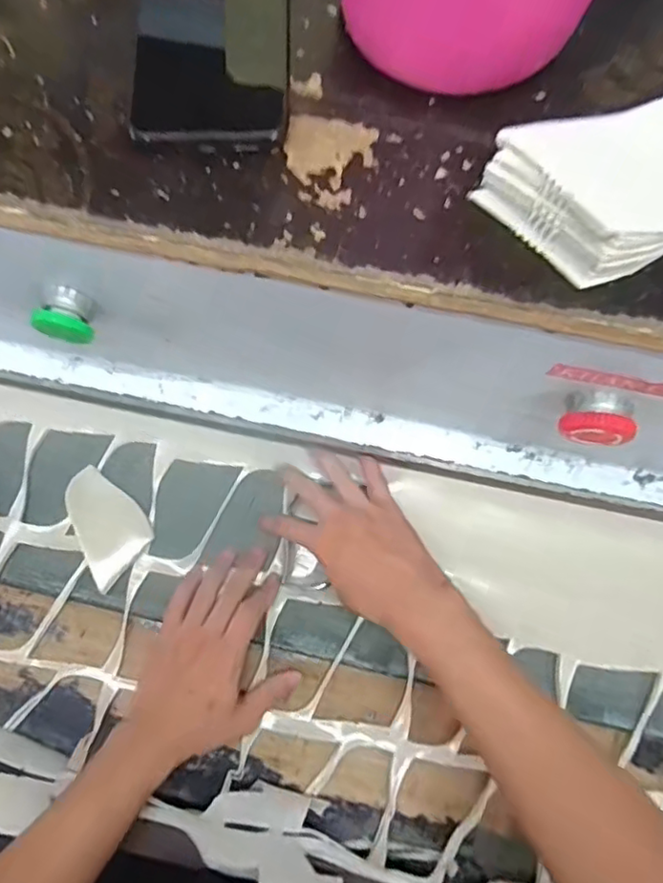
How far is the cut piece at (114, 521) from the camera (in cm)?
54.9
